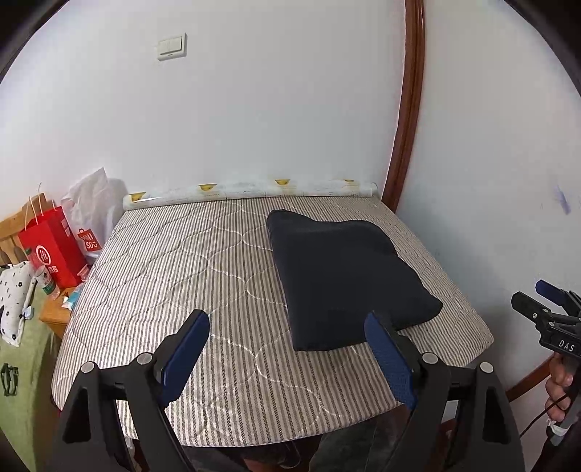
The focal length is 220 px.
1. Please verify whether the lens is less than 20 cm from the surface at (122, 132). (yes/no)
No
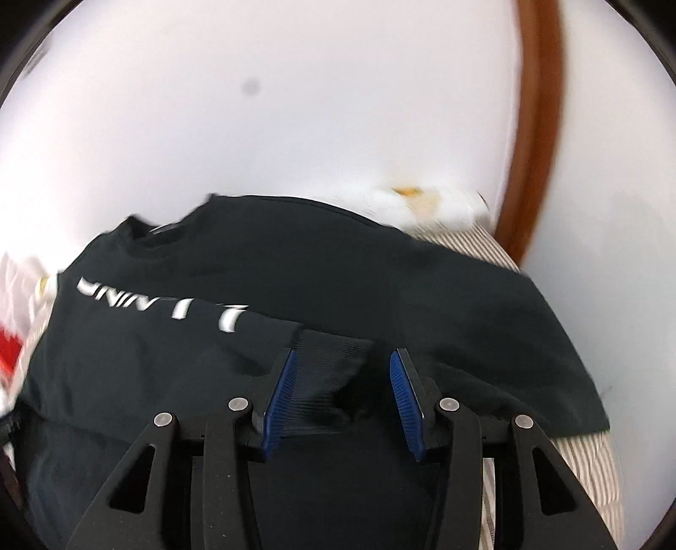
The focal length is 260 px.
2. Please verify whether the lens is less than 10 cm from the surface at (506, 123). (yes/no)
No
